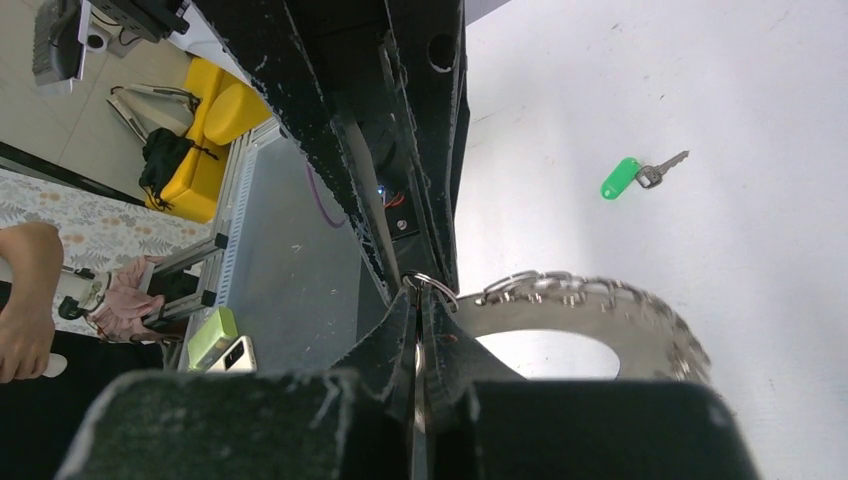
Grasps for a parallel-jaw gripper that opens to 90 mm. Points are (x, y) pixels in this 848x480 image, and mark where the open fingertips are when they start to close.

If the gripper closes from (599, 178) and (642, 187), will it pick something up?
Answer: Yes

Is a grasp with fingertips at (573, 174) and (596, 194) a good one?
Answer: No

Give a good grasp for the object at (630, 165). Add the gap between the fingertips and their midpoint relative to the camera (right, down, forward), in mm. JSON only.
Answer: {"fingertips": [[604, 174], [640, 186]], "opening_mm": 41, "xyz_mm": [206, -66, 449]}

